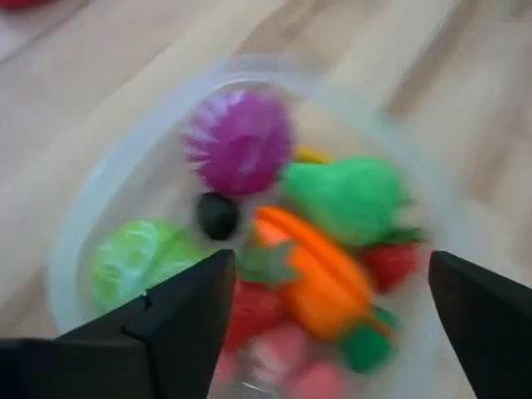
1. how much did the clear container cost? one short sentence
I can't tell its price from a photo.
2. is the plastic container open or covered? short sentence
The container is open at the top.
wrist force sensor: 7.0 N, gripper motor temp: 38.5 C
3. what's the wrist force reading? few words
7.0 N
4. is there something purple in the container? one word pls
Yes
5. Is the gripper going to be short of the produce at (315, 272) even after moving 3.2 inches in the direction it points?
no
